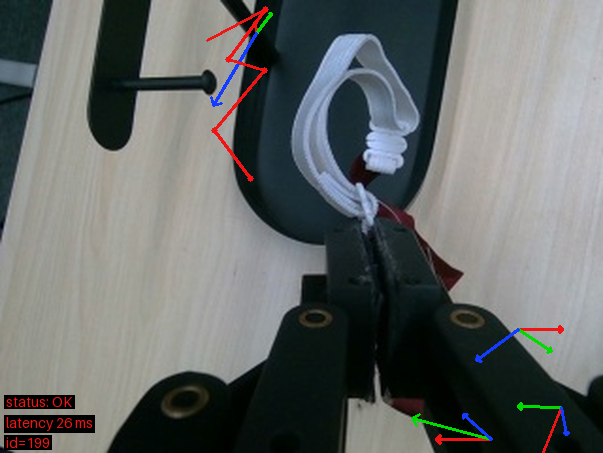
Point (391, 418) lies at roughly 31.0 cm from the camera.
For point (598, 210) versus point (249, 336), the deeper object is point (249, 336).
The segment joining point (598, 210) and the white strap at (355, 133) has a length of 18.6 cm.
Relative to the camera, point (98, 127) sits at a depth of 15.8 cm.
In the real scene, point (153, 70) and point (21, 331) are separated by 28.4 cm, point to point.
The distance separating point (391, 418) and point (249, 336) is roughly 13.0 cm.
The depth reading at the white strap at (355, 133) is 32.4 cm.
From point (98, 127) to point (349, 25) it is 24.2 cm.
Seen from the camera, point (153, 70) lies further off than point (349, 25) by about 5.6 cm.
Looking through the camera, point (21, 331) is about 41.9 cm away.
